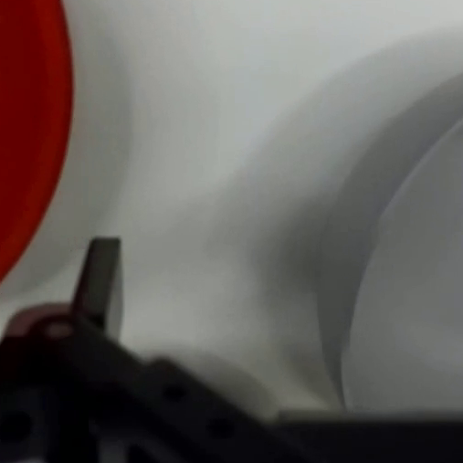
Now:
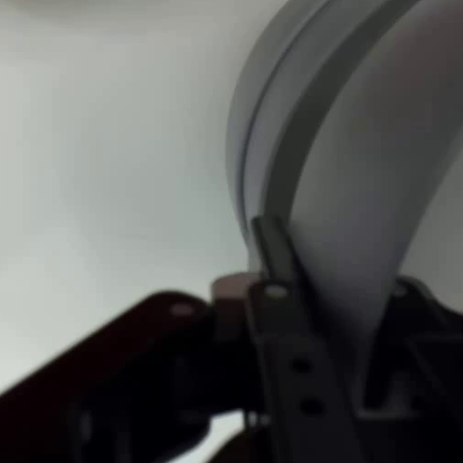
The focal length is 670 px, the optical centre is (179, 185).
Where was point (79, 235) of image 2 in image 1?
out of view
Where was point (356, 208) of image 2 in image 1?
moved
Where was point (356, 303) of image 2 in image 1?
on the gripper
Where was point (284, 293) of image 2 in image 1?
on the gripper
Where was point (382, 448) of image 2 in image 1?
on the gripper
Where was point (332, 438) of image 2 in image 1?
on the gripper
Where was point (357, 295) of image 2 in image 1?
on the gripper
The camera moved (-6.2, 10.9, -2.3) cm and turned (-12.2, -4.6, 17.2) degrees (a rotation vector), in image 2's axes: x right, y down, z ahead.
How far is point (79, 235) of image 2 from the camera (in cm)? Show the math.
Match in image 1: out of view, so can't triangulate
Depth by eye ≈ 31.5 cm
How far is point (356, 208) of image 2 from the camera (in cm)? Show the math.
Match in image 1: it moved, so can't triangulate
Depth by eye ≈ 12.9 cm
